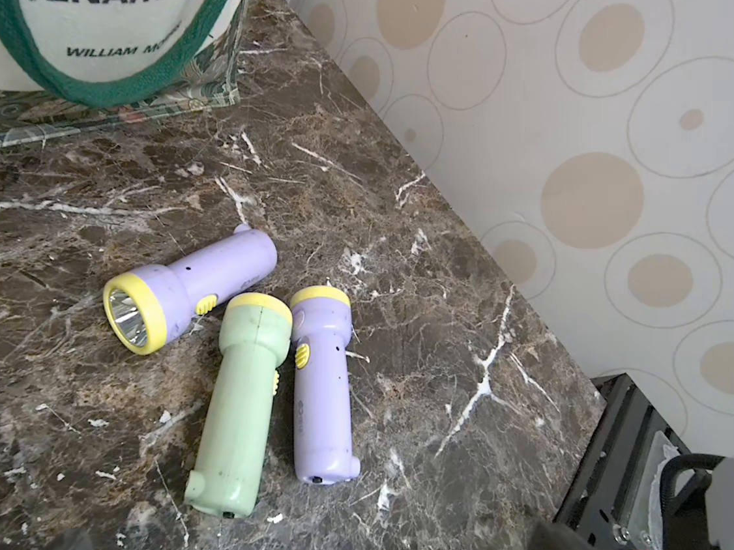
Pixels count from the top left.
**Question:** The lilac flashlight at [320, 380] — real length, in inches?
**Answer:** 4.8 inches.

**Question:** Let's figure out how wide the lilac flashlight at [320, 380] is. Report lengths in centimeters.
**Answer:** 3.5 centimeters.

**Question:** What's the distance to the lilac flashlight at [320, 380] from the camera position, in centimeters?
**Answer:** 28.2 centimeters.

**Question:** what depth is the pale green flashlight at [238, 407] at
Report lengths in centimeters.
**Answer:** 24.7 centimeters.

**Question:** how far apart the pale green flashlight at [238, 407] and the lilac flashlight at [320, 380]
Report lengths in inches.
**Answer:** 2.3 inches.

